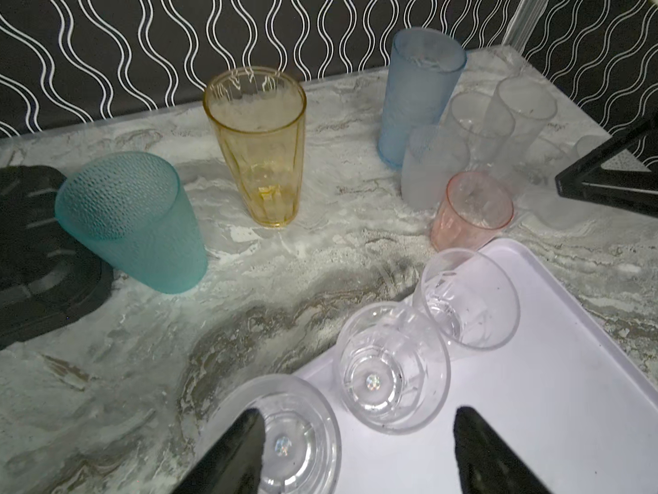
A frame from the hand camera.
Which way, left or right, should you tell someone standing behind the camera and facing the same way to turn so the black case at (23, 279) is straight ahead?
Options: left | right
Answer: left
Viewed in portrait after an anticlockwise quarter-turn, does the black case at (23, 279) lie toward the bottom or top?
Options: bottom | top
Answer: bottom
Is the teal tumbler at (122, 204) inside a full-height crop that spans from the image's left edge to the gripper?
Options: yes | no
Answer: yes
